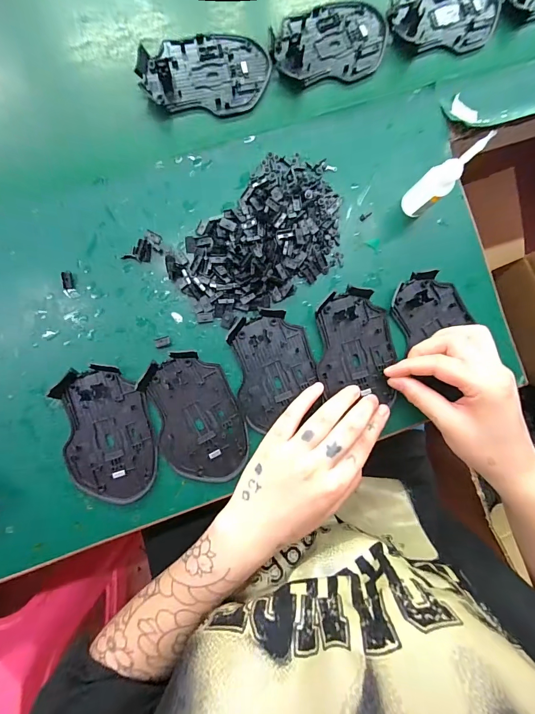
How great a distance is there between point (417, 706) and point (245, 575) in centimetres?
13.8

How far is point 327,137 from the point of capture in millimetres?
315

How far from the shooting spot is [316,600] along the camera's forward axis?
0.804 feet

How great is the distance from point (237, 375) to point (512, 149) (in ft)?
4.758

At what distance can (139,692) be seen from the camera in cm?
26.7

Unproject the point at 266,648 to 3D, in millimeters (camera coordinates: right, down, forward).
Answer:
(0, 188, 218)

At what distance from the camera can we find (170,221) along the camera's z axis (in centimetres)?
29.7

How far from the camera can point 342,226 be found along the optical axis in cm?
31.1

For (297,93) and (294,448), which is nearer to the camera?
(294,448)

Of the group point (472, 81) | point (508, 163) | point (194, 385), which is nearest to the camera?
point (194, 385)

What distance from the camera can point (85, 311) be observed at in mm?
293

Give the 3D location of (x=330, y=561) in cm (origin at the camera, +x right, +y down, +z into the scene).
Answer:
(5.4, 17.5, 29.0)

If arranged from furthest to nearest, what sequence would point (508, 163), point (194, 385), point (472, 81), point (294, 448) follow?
point (508, 163) > point (472, 81) > point (194, 385) > point (294, 448)

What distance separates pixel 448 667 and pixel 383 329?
0.235 meters

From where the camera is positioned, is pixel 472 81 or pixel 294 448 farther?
pixel 472 81

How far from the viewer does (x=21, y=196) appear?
29.0 cm

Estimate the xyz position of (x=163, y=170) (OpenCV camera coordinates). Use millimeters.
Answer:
(-92, -166, 301)

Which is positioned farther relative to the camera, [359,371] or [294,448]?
[359,371]

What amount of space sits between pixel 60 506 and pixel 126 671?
5.88 inches

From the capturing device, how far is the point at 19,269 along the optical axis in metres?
0.286

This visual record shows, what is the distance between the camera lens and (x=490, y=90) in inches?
12.97

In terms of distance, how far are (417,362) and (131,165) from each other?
0.990ft

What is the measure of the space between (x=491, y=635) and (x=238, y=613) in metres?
0.165
